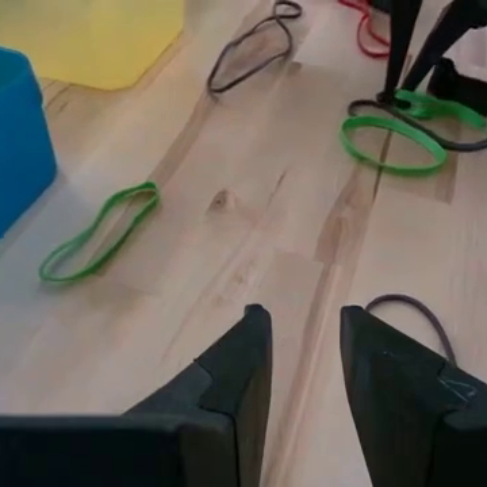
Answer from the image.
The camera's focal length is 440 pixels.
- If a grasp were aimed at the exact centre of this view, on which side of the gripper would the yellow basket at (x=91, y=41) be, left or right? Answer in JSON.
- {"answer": "left"}
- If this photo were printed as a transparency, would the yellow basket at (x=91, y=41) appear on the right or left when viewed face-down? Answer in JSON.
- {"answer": "right"}
